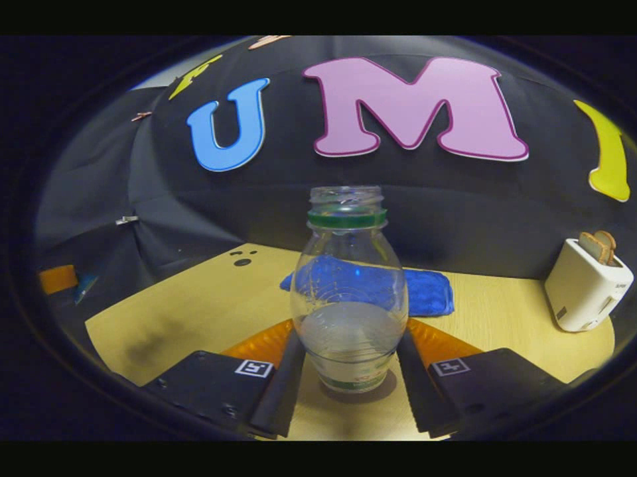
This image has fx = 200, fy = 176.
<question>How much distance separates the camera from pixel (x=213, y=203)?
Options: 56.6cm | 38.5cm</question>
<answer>56.6cm</answer>
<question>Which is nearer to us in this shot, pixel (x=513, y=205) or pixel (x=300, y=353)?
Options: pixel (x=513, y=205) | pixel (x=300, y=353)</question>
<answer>pixel (x=300, y=353)</answer>
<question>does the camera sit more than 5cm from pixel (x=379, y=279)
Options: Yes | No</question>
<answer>Yes</answer>
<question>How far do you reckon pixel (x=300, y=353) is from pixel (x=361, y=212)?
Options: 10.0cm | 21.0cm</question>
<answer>10.0cm</answer>
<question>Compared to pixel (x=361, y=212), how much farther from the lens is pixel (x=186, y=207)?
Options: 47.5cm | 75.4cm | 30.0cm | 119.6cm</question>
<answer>47.5cm</answer>
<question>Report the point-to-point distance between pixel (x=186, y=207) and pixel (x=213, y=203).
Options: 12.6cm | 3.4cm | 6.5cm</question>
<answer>12.6cm</answer>
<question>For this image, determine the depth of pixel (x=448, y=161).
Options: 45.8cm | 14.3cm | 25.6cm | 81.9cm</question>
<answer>25.6cm</answer>
